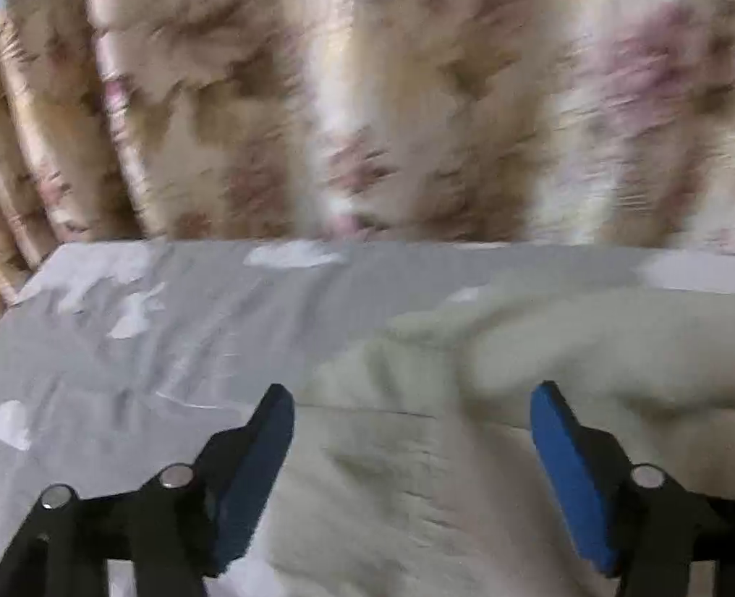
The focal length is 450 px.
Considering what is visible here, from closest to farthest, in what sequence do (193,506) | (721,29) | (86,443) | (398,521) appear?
(193,506) → (398,521) → (86,443) → (721,29)

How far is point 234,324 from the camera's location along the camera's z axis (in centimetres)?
30.0

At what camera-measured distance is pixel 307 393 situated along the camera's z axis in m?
0.245

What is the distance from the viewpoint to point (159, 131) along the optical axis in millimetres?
339

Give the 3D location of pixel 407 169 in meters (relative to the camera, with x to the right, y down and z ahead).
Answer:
(0.031, -0.101, 0.338)

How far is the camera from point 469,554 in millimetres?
160

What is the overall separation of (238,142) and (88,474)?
1.083ft

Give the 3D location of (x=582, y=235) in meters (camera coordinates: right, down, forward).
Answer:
(0.230, -0.066, 0.435)

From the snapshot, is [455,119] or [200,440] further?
[455,119]

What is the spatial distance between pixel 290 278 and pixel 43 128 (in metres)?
0.292

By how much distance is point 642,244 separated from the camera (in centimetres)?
43.0

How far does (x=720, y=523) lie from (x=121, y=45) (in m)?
0.419

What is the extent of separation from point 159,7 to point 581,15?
36.3 centimetres

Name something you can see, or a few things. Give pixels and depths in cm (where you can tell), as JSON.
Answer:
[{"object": "pale grey cover", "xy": [119, 344], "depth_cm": 29.2}, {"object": "cream-white garment", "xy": [491, 507]}]

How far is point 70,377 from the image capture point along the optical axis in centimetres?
26.9

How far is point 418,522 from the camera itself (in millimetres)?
175

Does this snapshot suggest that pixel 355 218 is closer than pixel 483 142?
Yes

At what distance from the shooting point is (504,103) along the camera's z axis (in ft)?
1.260
